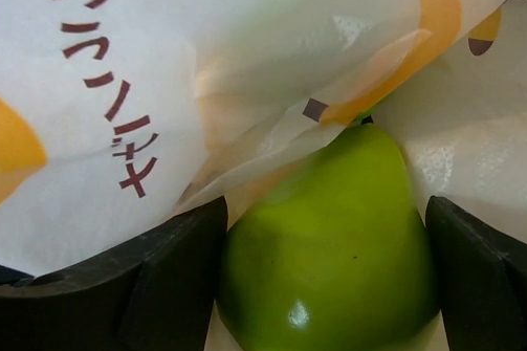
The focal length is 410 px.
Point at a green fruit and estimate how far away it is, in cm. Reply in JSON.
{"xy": [328, 289], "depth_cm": 10.9}
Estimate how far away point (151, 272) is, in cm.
8.6
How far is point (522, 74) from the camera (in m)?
0.153
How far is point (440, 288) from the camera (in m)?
0.130
